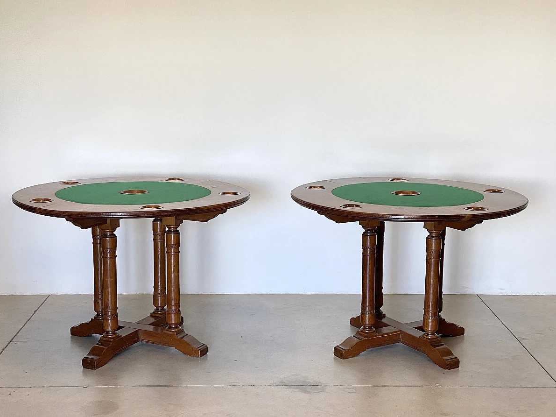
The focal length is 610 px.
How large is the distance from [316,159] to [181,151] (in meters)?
0.92

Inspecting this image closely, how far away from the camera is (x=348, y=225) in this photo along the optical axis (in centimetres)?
431

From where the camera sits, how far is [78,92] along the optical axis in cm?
408

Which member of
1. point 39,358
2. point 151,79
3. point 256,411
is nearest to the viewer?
point 256,411

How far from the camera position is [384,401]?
2.82 metres

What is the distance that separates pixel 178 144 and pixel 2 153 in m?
1.18

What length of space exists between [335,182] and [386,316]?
2.98ft

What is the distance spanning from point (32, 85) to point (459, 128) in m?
2.87

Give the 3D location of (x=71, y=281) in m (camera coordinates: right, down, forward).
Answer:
(-1.45, 0.52, 4.31)

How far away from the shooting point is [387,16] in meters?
4.03

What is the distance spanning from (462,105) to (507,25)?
58cm

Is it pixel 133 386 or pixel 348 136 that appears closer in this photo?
pixel 133 386

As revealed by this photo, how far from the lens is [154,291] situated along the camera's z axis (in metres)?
3.61

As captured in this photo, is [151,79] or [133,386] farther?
[151,79]

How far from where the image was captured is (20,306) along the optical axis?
404cm

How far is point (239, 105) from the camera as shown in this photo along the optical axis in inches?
162

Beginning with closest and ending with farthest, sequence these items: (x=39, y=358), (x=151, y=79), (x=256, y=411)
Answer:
(x=256, y=411), (x=39, y=358), (x=151, y=79)

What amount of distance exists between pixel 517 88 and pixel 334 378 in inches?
93.8

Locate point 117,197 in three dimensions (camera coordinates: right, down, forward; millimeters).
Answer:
(-828, -58, 3172)

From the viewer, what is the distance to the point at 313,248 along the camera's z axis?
14.2 ft

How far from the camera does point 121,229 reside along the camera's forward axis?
13.9 feet

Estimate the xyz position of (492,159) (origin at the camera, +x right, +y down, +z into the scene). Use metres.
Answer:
(1.47, -0.34, 4.22)

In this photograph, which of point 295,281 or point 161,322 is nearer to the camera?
point 161,322
